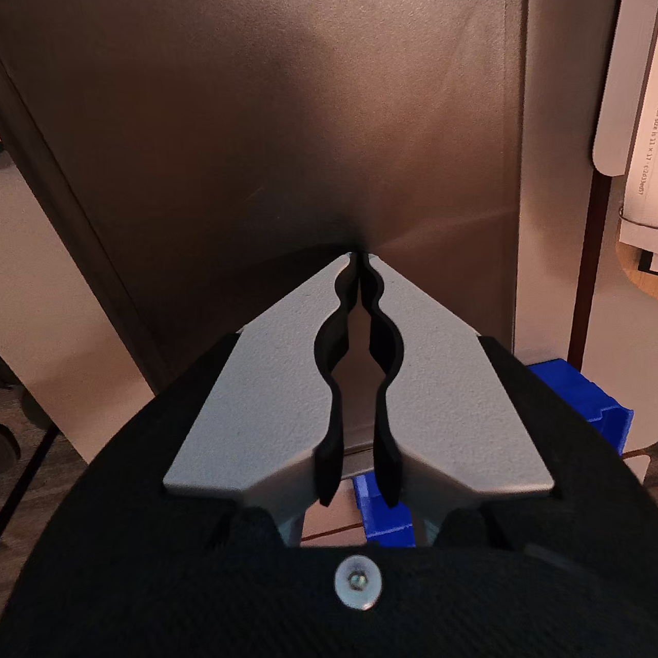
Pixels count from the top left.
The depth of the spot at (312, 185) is 13.5 cm.
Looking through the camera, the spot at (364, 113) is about 12.4 cm away.
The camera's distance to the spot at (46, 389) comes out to 43.7 cm.
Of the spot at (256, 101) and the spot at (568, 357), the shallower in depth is the spot at (256, 101).
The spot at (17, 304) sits 38.0 cm from the camera.
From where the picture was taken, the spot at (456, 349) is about 9.0 cm away.
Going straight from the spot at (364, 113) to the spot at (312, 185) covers 2.8 cm.
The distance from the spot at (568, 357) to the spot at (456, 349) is 49.8 cm.
